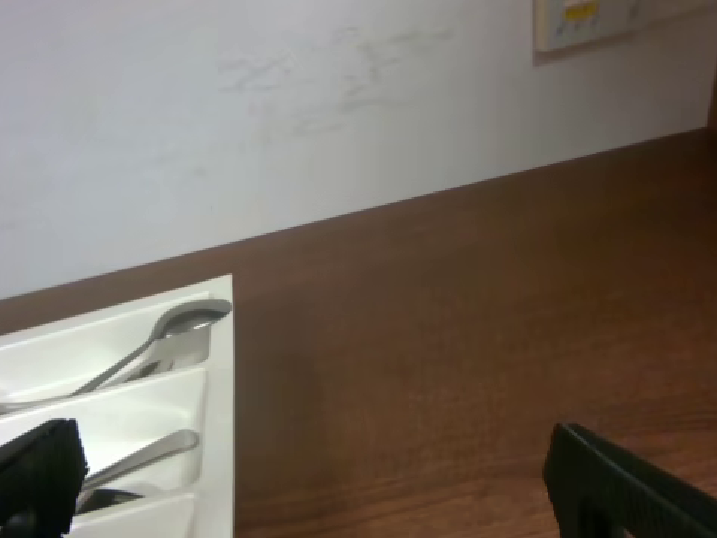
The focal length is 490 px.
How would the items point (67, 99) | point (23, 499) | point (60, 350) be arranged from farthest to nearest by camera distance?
1. point (67, 99)
2. point (60, 350)
3. point (23, 499)

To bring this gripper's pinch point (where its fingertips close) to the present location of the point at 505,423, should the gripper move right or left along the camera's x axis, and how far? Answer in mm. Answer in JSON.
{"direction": "right", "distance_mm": 99}

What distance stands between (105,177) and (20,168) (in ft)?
0.322

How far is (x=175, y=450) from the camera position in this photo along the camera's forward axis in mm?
321

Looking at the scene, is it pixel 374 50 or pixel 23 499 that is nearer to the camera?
pixel 23 499

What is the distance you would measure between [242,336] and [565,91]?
0.462 m

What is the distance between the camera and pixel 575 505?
8.8 centimetres

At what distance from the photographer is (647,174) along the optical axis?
565 mm

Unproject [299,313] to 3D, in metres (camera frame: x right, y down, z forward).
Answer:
(-0.055, 0.040, 0.442)

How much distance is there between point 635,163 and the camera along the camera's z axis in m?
0.593

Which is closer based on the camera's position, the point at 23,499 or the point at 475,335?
the point at 23,499

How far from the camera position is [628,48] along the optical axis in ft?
1.878

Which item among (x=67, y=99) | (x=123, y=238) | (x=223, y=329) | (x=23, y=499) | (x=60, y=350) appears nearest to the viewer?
(x=23, y=499)

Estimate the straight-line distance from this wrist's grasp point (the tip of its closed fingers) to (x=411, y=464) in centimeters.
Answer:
21.6

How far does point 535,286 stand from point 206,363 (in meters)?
0.272

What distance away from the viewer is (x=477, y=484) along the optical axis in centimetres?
27.3

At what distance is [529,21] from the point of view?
1.769ft

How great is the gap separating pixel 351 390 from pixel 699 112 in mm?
576

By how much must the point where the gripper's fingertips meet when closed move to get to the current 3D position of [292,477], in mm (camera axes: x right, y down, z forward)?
(-31, 93, 199)

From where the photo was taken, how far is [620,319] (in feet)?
1.213

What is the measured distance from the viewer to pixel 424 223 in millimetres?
555

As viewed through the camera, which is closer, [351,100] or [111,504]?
[111,504]

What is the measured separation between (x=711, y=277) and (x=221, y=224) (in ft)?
1.611

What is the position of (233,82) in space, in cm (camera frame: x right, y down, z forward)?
(-13.7, -20.4, 51.9)

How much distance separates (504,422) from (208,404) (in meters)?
0.183

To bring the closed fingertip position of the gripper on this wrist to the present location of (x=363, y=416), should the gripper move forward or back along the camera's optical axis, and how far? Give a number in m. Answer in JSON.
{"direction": "forward", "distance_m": 0.231}

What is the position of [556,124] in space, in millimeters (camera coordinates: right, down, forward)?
(235, -173, 603)
